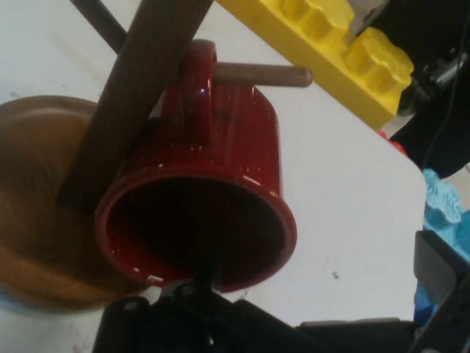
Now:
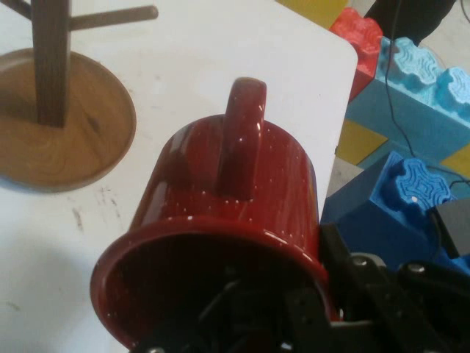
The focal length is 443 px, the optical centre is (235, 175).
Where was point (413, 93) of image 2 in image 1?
[435, 228]
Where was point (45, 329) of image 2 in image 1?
out of view
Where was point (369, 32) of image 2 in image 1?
hidden
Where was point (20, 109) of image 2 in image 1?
[32, 175]
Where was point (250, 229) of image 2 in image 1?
moved
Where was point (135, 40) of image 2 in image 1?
hidden
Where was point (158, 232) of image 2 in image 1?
moved
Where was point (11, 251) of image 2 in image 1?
out of view
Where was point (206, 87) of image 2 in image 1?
hidden
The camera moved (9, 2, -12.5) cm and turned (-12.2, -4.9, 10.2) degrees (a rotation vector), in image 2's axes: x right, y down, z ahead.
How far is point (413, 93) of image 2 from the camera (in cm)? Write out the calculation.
Match in image 1: (435, 228)
Lens distortion: small
Without the rotation = (435, 228) rotated by (12.2, 4.9, -10.2) degrees = (482, 92)
Parallax in x = 482 − 413 = 69 px
Pixels from centre = 482 − 235 = 247 px
Depth = (focal length × move right − pixels from centre × move ahead) ÷ parallax = (443 × 9 − 247 × (-12.5)) ÷ 69 = (3987 − (-3087.5)) ÷ 69 = 7074.5 ÷ 69 = 102.5 cm
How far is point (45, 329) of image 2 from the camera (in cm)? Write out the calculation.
Match in image 1: out of view, so can't triangulate
Estimated depth ≈ 34.7 cm
